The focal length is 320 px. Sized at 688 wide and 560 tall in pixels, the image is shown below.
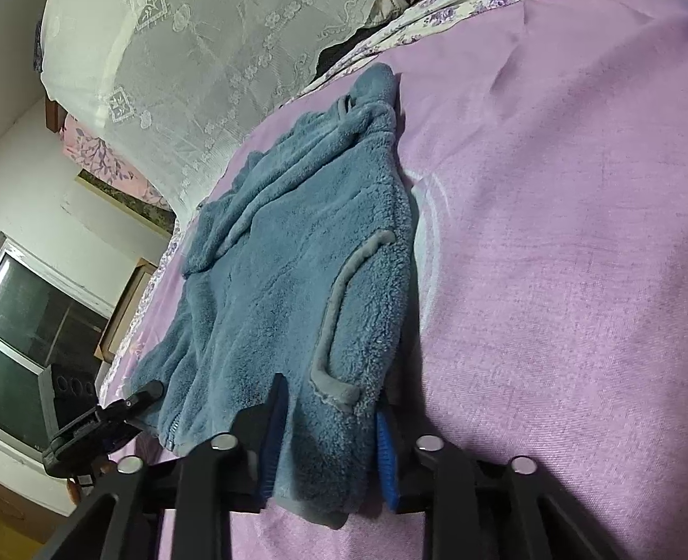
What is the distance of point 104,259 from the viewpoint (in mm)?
1501

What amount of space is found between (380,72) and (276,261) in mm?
227

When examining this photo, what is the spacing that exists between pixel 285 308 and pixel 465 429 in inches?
4.60

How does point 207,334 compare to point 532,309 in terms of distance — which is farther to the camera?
point 207,334

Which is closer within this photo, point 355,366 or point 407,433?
point 407,433

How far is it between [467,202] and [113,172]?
1.979 meters

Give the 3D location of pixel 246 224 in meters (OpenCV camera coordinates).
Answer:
(-0.104, -0.061, 0.326)

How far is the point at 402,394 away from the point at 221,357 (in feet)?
0.425

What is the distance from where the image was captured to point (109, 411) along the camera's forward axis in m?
0.209

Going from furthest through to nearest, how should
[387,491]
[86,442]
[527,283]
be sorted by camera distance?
[86,442] → [527,283] → [387,491]

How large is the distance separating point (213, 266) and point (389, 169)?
10.98 inches

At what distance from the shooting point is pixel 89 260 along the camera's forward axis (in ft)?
4.712

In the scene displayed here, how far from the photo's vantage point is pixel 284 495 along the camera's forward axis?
9.3cm

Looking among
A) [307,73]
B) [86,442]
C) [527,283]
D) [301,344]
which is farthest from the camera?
[307,73]

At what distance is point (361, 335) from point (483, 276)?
4.9 centimetres

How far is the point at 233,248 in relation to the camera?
1.145 feet

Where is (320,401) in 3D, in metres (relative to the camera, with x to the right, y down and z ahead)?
(-0.008, 0.041, 0.102)

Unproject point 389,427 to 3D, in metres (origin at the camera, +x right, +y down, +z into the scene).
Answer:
(0.014, 0.043, 0.085)

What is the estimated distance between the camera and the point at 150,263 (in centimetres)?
165.7

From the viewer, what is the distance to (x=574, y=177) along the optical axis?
8.9cm

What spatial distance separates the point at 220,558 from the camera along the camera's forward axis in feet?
0.120

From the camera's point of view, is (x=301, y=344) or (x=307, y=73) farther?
(x=307, y=73)

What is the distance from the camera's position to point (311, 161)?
258mm
